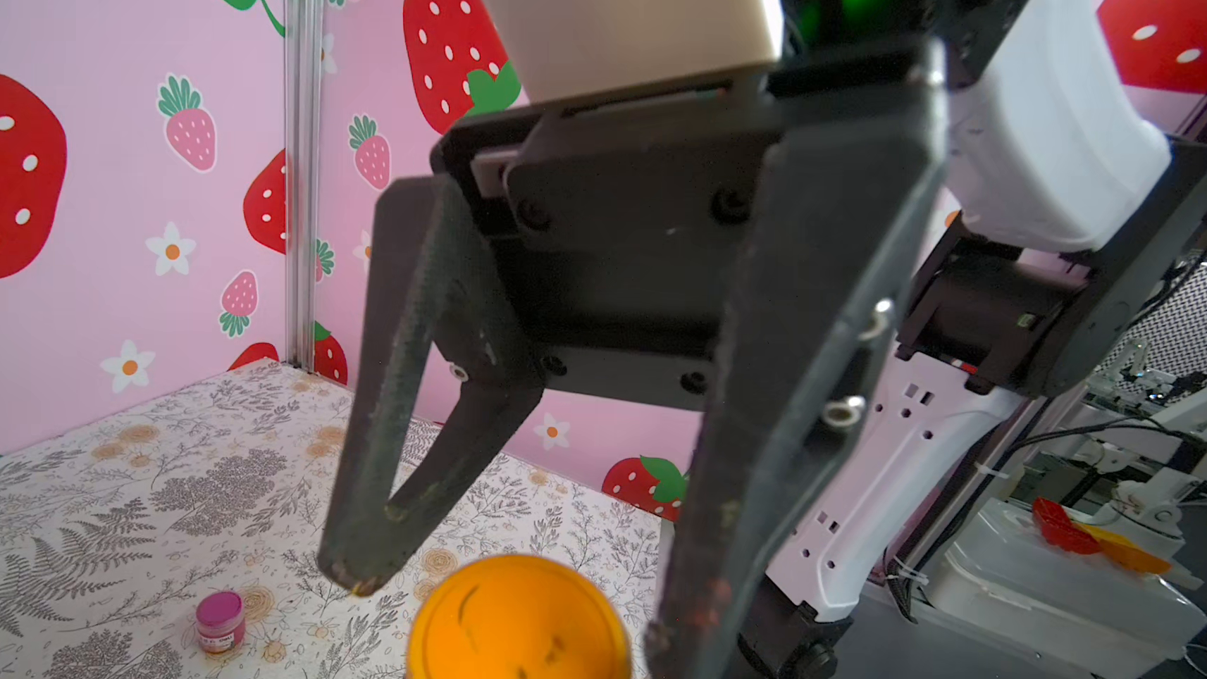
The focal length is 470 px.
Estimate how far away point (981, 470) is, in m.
0.574
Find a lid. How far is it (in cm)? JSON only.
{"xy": [514, 626], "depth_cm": 7.1}
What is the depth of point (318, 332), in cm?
82.8
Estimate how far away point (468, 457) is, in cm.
12.3
